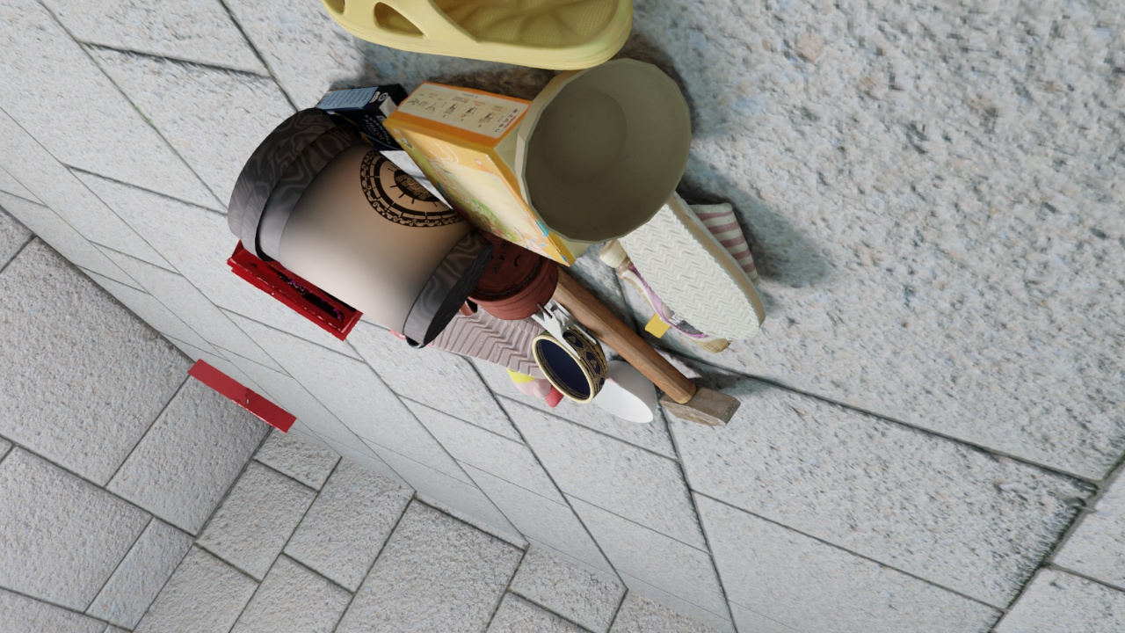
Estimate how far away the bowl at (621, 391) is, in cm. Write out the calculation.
Opposite edges: (595, 396), (653, 419)
True span: about 8.9 cm
Span in pixels = sqrt((653 - 595)^2 + (419 - 396)^2) = 62 px
Focal length: about 810 px
Distance from the camera = focal length * true span / span in pixels = 810 * 8.9 / 62 = 116.3 cm
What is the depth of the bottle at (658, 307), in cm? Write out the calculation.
Opposite edges: (602, 248), (720, 352)
True span: about 16.7 cm
Span in pixels = sqrt((720 - 602)^2 + (352 - 248)^2) = 157 px
Distance from the camera = focal length * true span / span in pixels = 810 * 16.7 / 157 = 86.2 cm
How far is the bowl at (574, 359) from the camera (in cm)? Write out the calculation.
Opposite edges: (536, 336), (600, 390)
True span: about 11.3 cm
Span in pixels = sqrt((600 - 536)^2 + (390 - 336)^2) = 84 px
Distance from the camera = focal length * true span / span in pixels = 810 * 11.3 / 84 = 109.0 cm
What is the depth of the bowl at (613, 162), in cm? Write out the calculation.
Opposite edges: (603, 63), (603, 242)
True span: about 14.5 cm
Span in pixels = 242 - 63 = 179 px
Distance from the camera = focal length * true span / span in pixels = 810 * 14.5 / 179 = 65.6 cm
